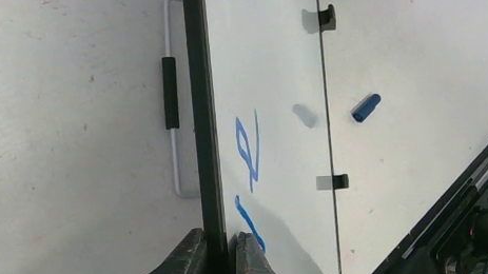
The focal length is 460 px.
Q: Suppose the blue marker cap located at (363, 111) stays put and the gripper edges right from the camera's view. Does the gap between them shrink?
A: Yes
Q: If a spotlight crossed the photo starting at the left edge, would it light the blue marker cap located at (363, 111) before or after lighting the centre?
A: After
